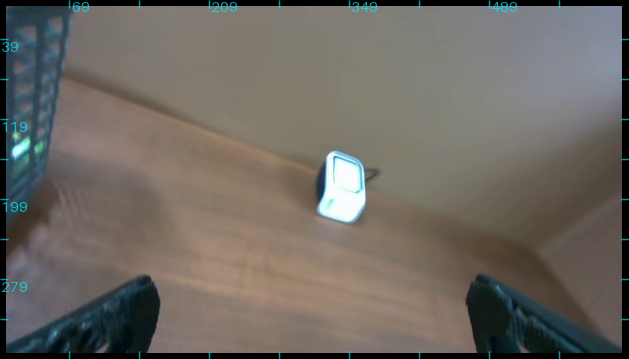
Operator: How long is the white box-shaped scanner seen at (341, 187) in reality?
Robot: 14.8 centimeters
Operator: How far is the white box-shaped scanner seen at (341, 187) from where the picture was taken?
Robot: 62.9 centimeters
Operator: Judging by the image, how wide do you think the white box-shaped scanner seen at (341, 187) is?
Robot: 9.9 centimeters
